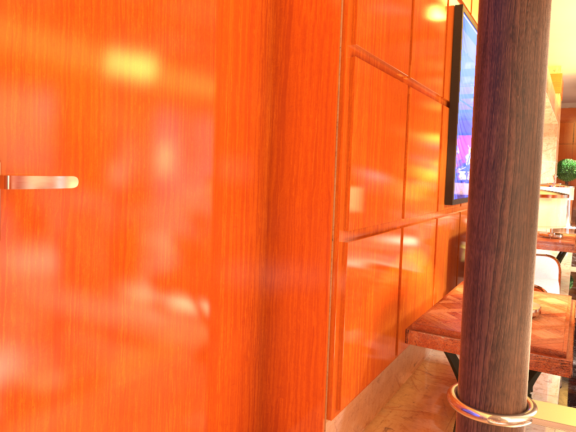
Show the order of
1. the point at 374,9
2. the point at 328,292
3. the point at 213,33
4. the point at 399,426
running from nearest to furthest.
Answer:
the point at 213,33
the point at 328,292
the point at 374,9
the point at 399,426

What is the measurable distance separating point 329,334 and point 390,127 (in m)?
1.09

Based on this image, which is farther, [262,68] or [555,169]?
[555,169]

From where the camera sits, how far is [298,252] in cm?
220

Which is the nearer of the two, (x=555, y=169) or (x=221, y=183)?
(x=221, y=183)

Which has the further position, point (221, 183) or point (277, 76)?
point (277, 76)

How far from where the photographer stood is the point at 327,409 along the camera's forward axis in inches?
86.2

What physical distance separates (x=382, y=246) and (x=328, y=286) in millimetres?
547

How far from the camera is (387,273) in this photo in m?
2.65

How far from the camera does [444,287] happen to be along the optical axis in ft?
12.7

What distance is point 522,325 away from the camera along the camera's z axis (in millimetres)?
218

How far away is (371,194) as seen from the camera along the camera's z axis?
2.38 m

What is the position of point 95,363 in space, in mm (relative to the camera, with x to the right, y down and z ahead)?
(-580, 503, 1500)

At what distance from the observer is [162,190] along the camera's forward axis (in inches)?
66.9

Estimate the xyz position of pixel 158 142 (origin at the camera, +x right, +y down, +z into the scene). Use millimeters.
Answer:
(-433, -179, 1673)

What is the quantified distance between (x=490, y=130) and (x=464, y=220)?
443cm

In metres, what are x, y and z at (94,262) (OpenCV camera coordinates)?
(-0.57, 0.20, 1.48)

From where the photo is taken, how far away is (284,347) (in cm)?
225

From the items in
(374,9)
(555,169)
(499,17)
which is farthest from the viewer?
(555,169)

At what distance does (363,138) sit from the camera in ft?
7.40

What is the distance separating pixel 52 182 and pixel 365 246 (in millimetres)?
1494

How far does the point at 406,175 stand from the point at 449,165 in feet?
3.19

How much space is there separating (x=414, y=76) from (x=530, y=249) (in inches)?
111
